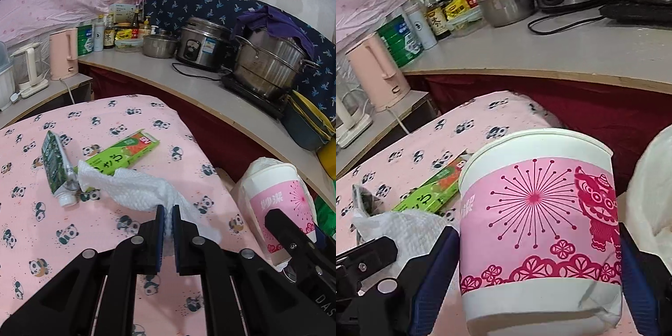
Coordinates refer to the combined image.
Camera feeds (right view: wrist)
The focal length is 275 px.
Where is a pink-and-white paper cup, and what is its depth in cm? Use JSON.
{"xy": [537, 237], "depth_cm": 9.4}
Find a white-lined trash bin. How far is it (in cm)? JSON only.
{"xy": [666, 157], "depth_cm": 28.1}
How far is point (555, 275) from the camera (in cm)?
8.5
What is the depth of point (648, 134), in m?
0.538
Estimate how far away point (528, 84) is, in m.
0.537
